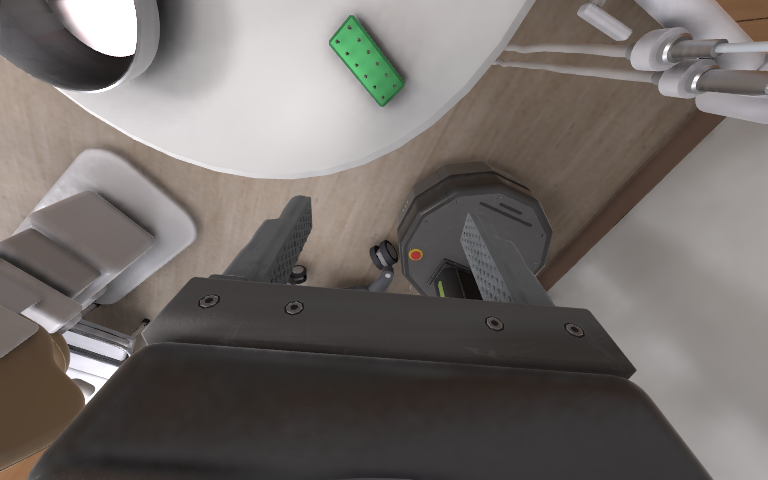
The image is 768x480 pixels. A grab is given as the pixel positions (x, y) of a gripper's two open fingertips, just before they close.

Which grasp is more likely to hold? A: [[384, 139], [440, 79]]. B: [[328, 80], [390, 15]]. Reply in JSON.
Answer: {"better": "B", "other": "misses"}

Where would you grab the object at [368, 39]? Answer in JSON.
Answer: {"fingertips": [[347, 87], [391, 38]]}

